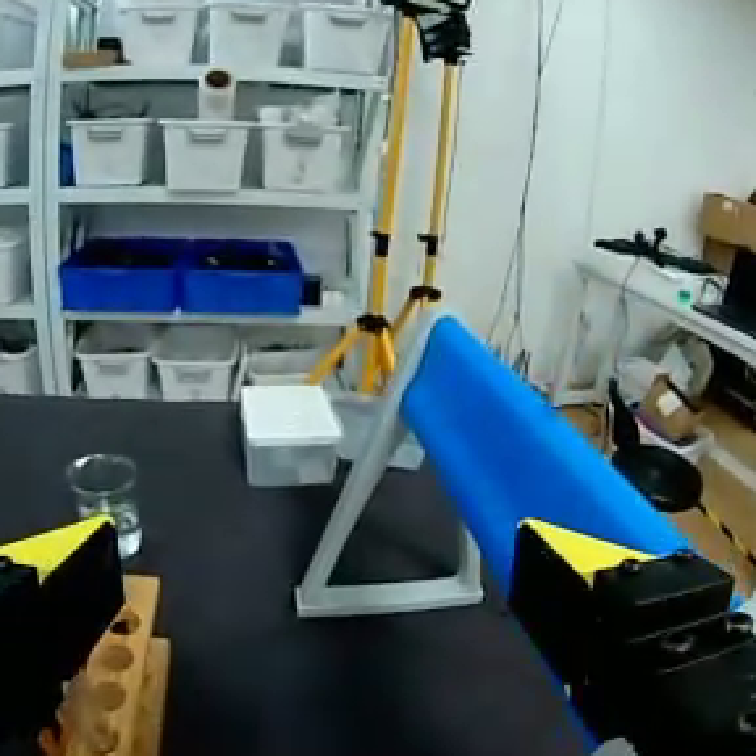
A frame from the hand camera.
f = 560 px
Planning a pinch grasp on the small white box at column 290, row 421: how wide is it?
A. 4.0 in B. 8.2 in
A
